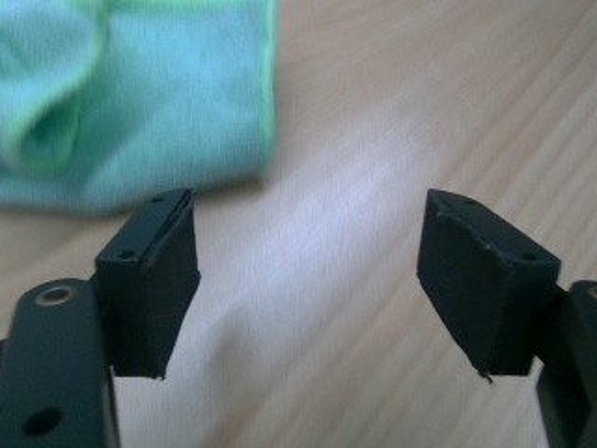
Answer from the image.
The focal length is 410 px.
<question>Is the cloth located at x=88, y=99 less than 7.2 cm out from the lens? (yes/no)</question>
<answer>No.</answer>
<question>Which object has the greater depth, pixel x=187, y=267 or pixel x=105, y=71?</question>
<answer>My answer is pixel x=105, y=71.</answer>
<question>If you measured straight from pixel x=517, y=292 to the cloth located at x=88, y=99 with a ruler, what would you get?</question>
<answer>15 cm</answer>
